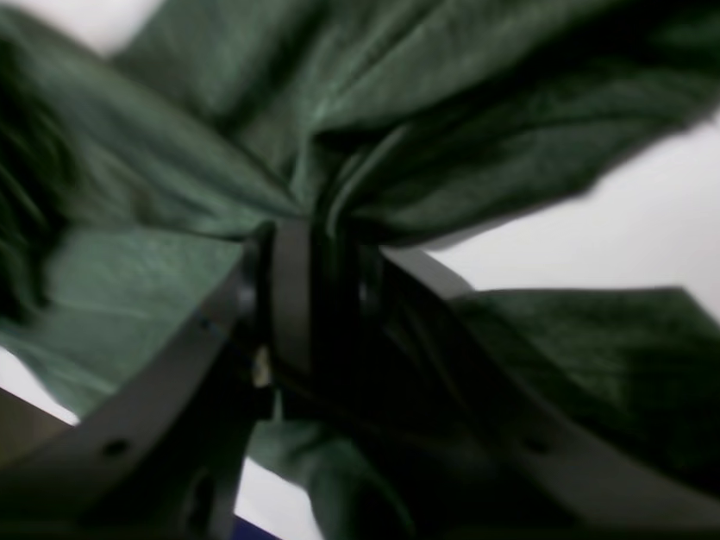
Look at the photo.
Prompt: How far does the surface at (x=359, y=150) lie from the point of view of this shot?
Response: The camera's distance to the surface at (x=359, y=150) comes out to 119 millimetres.

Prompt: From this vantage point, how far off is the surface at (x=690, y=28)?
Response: The camera is separated from the surface at (x=690, y=28) by 91 millimetres.

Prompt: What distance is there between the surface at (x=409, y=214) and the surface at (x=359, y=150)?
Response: The surface at (x=359, y=150) lies at a distance from the surface at (x=409, y=214) of about 20 millimetres.

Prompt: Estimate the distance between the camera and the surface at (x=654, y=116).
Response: The surface at (x=654, y=116) sits 96 millimetres from the camera.

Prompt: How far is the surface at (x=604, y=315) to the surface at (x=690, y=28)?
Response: The Euclidean distance from the surface at (x=604, y=315) to the surface at (x=690, y=28) measures 58 millimetres.

